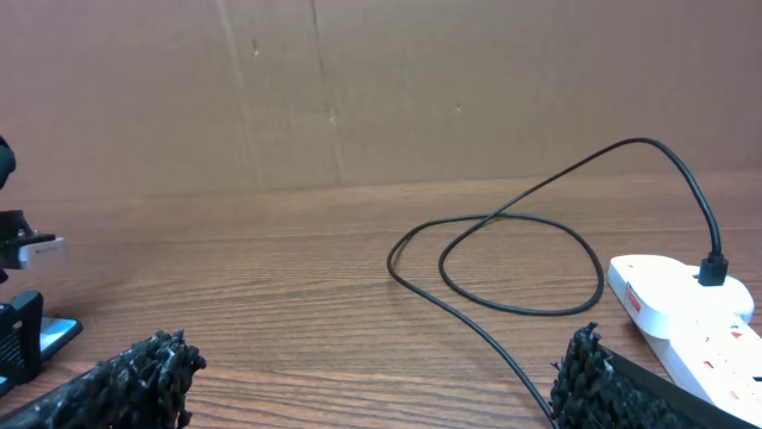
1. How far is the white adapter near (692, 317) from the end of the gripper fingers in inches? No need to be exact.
That's about 11 in.
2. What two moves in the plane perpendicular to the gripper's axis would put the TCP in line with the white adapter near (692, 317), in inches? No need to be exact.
Move the gripper 9 in to the right and 4 in down.
